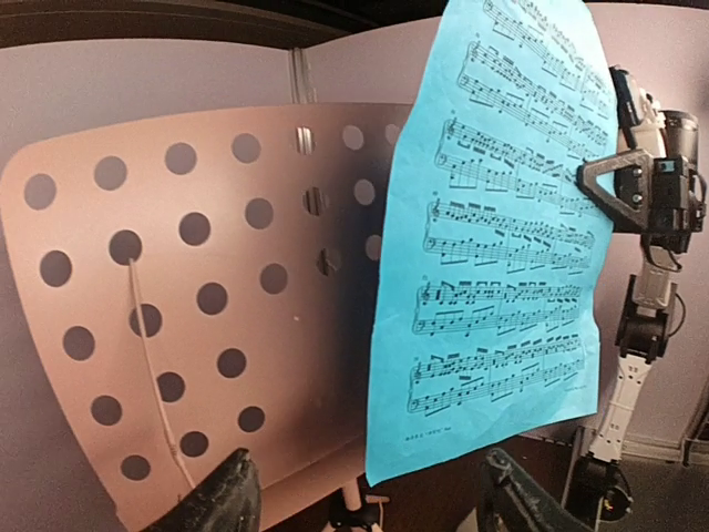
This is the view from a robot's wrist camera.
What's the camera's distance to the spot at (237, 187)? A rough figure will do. 22 cm
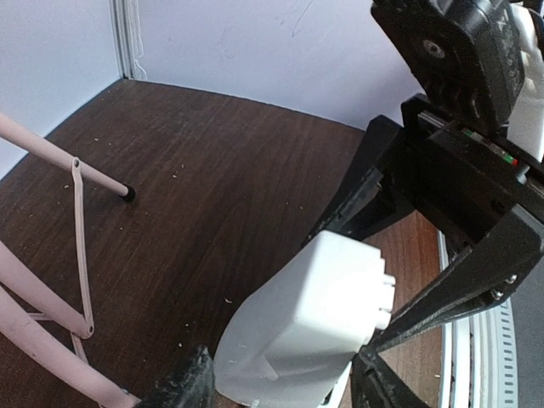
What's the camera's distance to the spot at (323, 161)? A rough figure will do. 44 cm
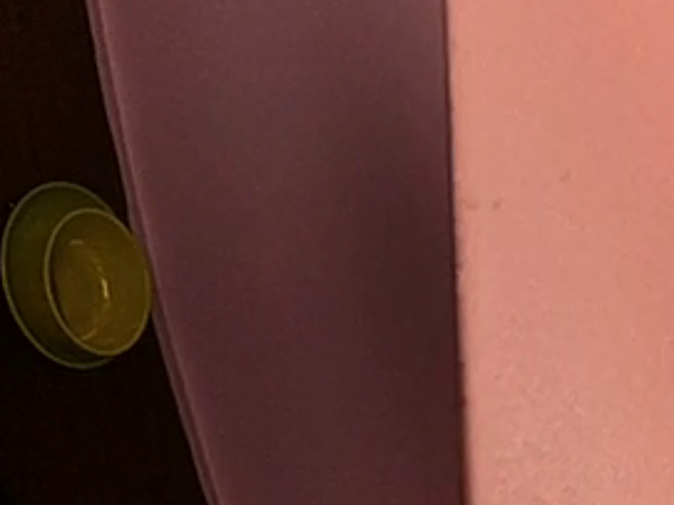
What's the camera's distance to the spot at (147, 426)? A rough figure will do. 73 cm
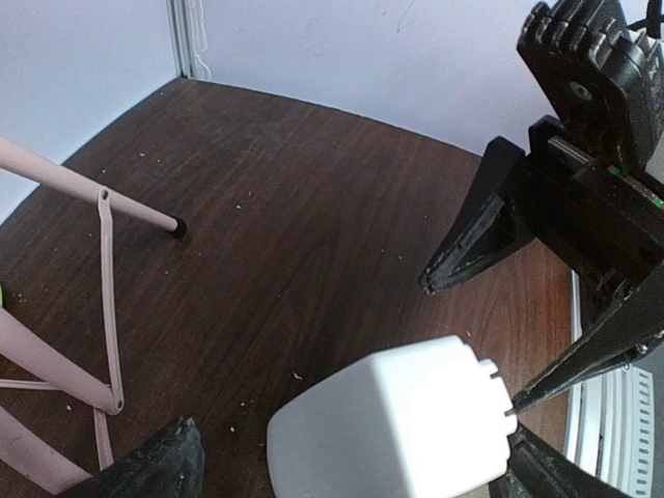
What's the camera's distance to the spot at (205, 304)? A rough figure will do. 30 cm
